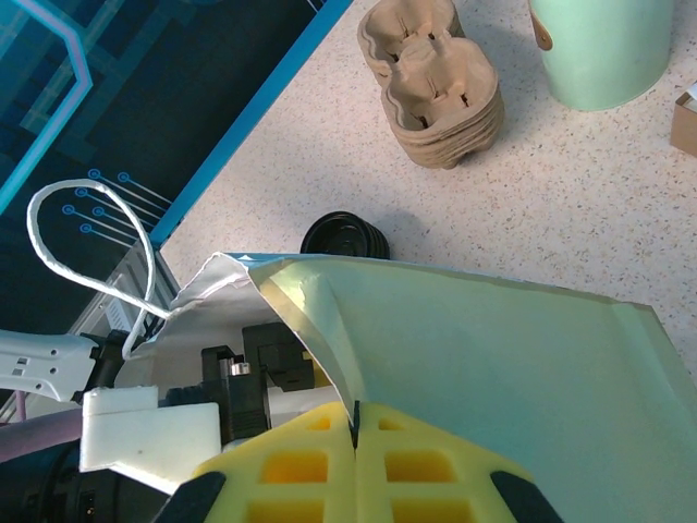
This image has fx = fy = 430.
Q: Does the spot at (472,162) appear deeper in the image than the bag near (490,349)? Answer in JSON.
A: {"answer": true}
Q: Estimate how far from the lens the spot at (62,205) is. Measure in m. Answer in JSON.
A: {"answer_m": 0.678}
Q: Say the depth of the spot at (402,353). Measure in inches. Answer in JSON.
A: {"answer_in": 4.7}
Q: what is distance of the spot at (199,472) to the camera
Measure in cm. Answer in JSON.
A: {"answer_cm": 6.4}
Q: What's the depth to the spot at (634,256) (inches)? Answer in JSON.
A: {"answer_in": 13.9}
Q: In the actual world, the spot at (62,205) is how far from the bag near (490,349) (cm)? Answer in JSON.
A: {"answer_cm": 74.9}
